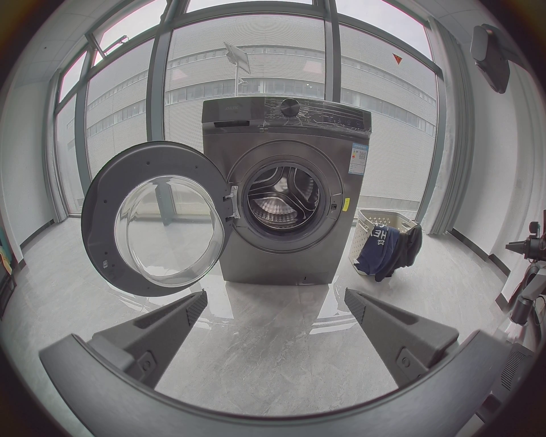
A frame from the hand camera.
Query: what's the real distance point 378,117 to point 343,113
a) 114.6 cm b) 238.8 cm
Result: a
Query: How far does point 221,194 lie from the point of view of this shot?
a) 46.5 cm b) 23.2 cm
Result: a
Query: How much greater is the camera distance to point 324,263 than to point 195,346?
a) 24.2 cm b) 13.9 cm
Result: a
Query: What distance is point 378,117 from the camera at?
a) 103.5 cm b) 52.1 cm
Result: a
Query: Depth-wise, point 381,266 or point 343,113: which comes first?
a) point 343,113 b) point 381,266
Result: a
